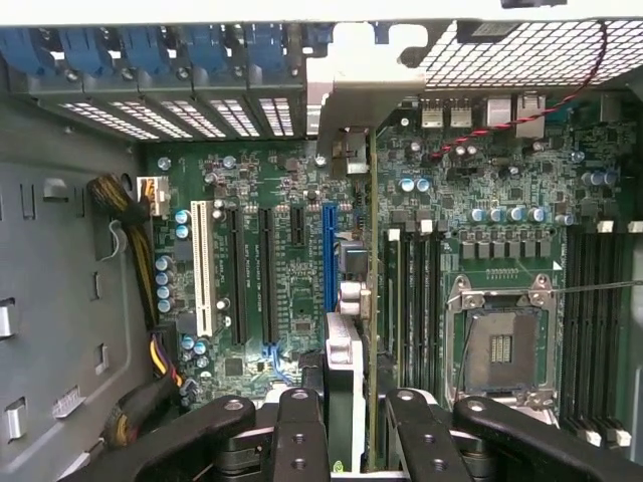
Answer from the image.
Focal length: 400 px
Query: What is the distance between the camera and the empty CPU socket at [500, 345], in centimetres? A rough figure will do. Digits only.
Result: 27
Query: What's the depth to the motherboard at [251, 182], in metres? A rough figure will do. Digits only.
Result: 0.26
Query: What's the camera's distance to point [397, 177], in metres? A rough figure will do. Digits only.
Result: 0.26
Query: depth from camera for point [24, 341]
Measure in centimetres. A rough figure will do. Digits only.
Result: 15
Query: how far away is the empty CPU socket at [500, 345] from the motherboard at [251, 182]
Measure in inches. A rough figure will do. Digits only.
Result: 8
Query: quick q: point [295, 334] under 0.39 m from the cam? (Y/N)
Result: Y.
